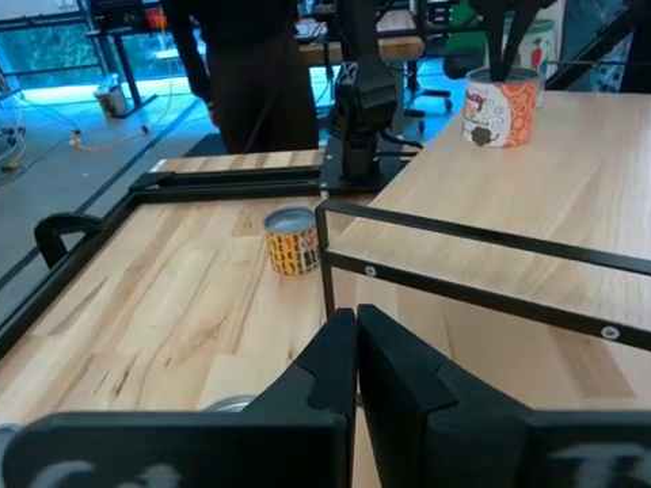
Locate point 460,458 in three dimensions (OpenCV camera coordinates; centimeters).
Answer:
(1.5, 2.4, 4.9)

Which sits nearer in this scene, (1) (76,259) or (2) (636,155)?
(2) (636,155)

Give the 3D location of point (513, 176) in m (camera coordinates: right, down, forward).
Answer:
(0.149, -0.053, 0.354)

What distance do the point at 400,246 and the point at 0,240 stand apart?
2.64m

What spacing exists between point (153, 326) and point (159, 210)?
0.884 ft

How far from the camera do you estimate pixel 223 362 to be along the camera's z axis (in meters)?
0.41

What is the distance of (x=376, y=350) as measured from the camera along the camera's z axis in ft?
0.27

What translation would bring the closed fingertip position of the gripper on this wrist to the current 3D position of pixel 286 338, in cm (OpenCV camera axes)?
(-4.5, 7.2, 31.7)

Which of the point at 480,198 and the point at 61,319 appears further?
the point at 61,319

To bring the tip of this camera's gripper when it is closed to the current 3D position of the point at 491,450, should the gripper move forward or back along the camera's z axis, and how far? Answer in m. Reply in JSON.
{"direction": "back", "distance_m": 0.067}

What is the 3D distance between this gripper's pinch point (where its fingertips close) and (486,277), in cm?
16.5

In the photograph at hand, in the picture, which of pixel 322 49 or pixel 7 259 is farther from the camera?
pixel 7 259

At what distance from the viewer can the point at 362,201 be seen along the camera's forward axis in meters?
0.64

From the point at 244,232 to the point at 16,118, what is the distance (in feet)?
15.12

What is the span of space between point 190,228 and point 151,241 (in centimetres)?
5.6

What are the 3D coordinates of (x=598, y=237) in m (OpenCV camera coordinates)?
(0.168, -0.004, 0.274)

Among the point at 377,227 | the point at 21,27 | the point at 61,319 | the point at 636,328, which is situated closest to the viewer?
the point at 636,328

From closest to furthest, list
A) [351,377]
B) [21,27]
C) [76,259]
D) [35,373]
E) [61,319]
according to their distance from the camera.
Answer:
1. [351,377]
2. [35,373]
3. [61,319]
4. [76,259]
5. [21,27]

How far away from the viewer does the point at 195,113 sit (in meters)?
3.77

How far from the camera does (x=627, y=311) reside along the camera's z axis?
8.66 inches

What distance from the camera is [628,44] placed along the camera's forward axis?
539 mm

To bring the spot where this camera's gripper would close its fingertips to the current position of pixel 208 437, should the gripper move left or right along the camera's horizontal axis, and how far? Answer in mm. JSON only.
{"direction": "left", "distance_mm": 16}

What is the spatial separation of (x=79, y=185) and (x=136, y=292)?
266.2 cm

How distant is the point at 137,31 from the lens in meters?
3.48

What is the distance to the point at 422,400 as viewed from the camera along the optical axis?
6.2 cm

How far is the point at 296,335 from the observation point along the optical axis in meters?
0.43

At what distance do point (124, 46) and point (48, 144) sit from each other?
106.4 cm
